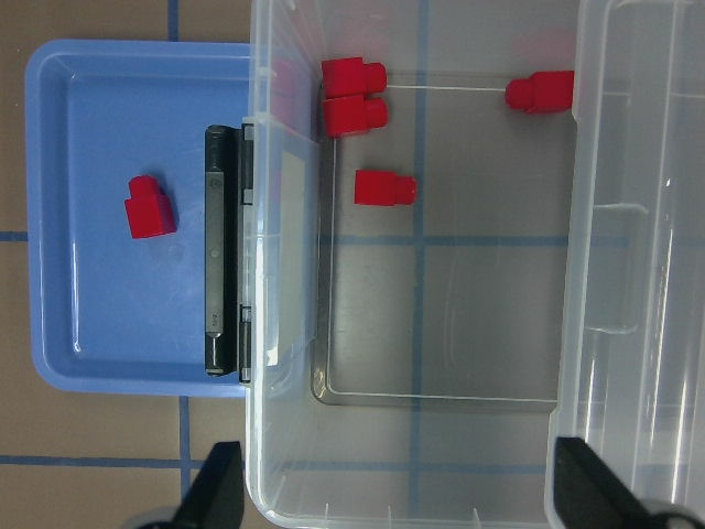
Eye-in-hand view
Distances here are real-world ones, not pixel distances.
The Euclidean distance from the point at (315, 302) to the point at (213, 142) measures 20.6 cm.
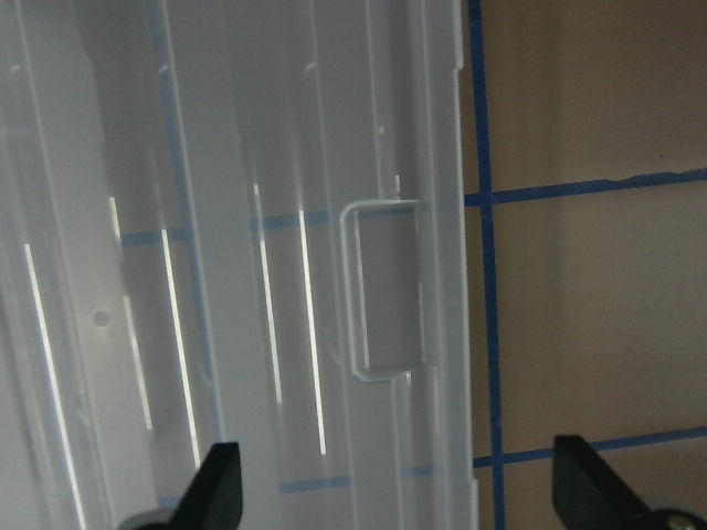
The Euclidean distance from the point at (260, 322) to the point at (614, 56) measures 35.8 cm.
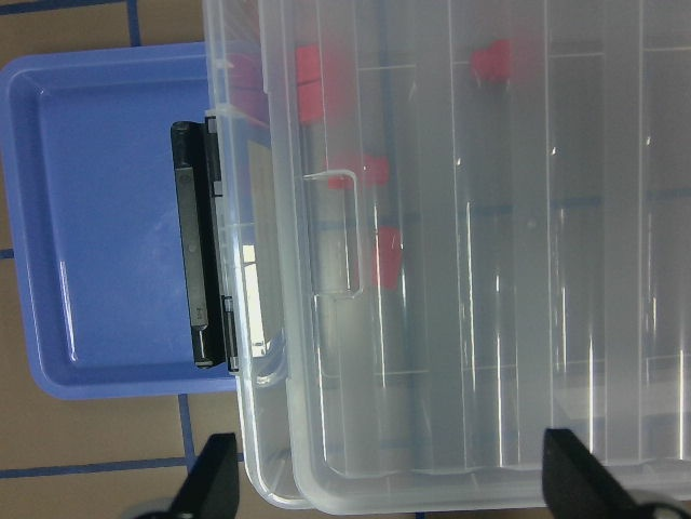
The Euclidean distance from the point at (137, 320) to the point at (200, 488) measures 43.8 cm.
